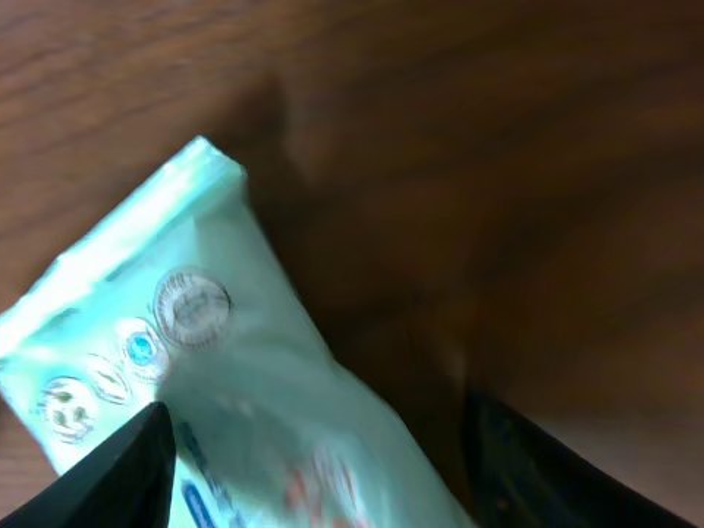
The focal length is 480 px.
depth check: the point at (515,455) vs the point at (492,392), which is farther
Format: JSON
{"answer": "point at (492,392)"}

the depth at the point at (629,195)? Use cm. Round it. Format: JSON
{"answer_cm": 9}

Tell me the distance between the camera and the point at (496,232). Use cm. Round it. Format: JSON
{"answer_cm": 9}

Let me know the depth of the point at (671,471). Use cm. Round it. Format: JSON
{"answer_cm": 10}

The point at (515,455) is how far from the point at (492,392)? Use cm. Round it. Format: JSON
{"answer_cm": 3}

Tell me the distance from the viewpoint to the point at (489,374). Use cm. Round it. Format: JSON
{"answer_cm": 10}

